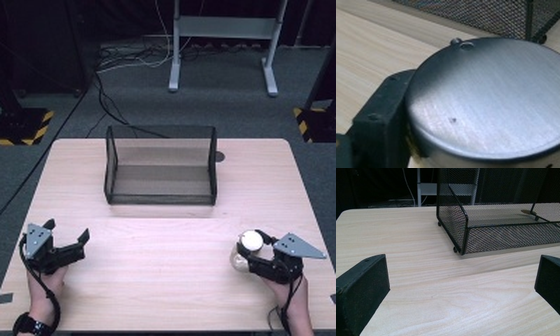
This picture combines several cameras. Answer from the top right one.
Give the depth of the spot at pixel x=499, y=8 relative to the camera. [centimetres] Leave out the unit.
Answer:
26.1
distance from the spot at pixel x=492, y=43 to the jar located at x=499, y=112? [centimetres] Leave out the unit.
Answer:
2.9
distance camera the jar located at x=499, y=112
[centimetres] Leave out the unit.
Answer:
7.0
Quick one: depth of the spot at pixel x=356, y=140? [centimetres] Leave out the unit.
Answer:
6.8
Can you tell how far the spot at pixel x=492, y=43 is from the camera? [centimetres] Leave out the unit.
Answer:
9.1
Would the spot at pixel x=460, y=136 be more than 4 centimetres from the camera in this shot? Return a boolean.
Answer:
True
